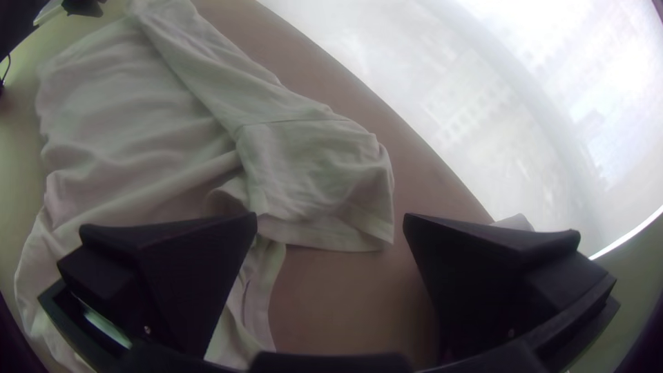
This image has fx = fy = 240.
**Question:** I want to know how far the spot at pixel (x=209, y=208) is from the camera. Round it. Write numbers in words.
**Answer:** Eighteen centimetres.

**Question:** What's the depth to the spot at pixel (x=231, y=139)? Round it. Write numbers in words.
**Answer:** Twenty-three centimetres.

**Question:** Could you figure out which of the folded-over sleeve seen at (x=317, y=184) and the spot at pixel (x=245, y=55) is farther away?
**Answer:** The spot at pixel (x=245, y=55).

